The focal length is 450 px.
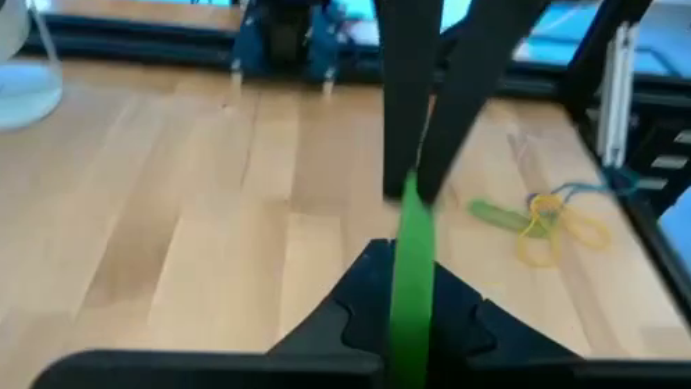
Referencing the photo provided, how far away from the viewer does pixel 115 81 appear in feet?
1.620

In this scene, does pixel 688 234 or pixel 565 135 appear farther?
pixel 688 234

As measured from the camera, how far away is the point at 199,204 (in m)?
0.391

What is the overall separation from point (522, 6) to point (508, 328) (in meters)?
0.059

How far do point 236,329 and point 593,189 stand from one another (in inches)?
14.97

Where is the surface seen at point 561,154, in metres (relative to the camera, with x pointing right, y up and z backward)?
(0.240, 0.044, -0.505)

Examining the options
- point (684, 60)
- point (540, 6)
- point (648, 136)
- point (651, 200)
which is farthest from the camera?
point (684, 60)

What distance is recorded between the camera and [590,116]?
554mm

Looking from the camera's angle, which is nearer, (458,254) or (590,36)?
(458,254)

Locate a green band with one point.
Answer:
(411, 291)

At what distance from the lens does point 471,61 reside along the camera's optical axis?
0.086m

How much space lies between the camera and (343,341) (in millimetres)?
61

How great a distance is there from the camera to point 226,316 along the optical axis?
0.325 meters

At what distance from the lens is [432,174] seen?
0.288ft

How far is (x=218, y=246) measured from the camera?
0.364 metres

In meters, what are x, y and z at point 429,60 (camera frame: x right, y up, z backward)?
(0.016, 0.026, -0.087)

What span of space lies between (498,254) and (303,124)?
9.35 inches

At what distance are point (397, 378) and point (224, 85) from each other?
1.615ft
